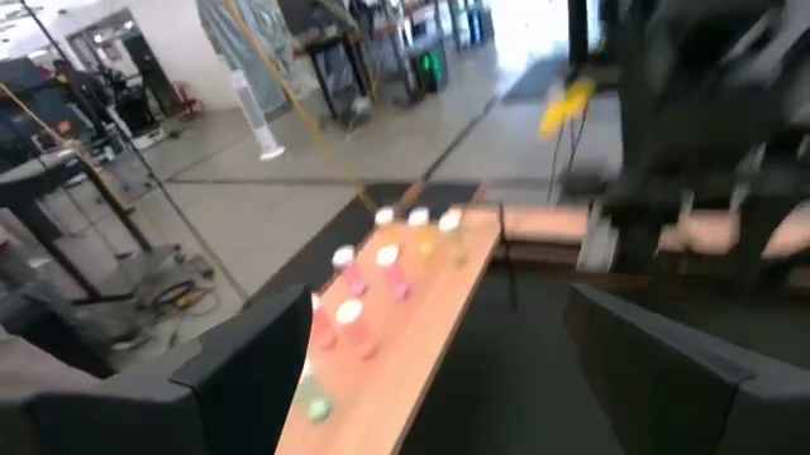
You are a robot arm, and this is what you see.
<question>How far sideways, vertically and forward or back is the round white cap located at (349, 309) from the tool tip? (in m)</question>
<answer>Left by 0.071 m, down by 0.162 m, forward by 0.270 m</answer>
